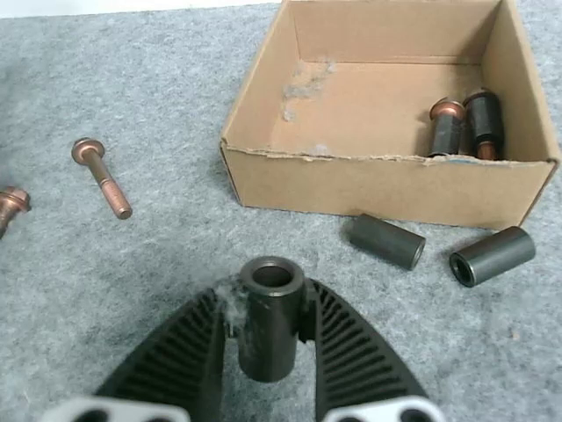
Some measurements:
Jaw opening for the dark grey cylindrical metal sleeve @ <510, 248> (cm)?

roughly 1.7 centimeters

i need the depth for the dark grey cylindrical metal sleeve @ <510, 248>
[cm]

Around 18.3 centimeters.

